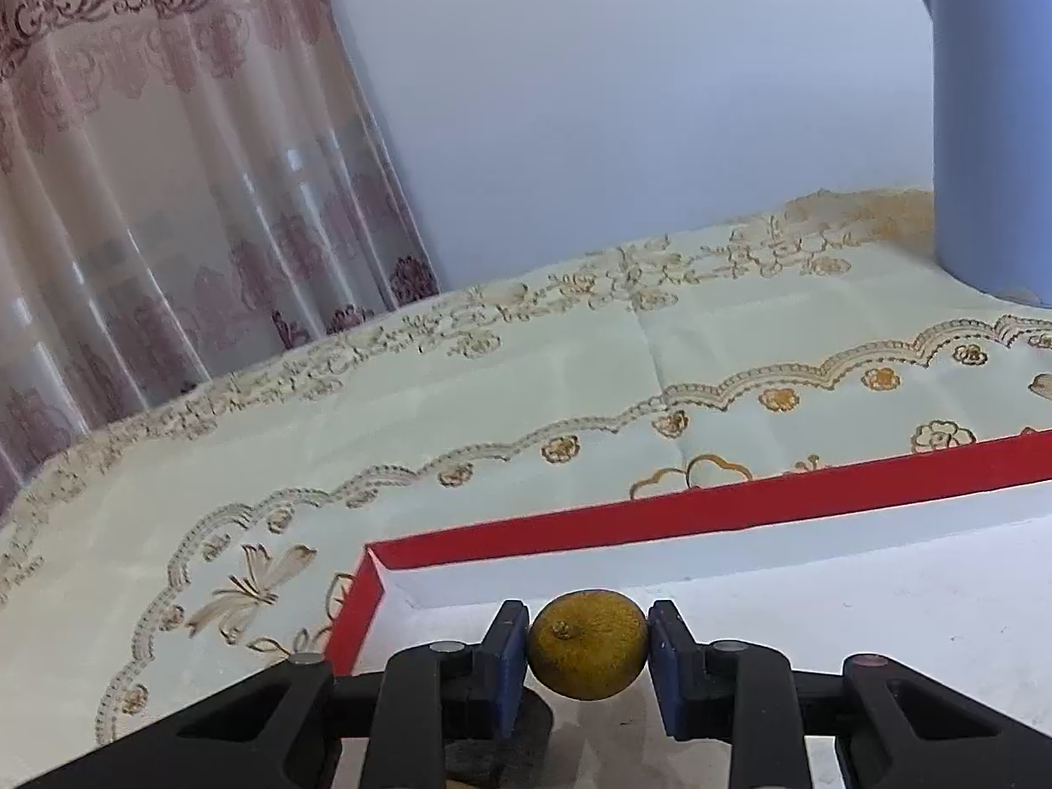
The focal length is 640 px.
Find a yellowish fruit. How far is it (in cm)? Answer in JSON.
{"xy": [590, 641], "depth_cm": 13.5}
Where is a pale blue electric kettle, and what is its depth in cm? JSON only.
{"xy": [1051, 189], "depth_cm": 26.0}
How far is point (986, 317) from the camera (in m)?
0.298
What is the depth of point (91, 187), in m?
0.614
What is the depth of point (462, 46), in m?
0.905
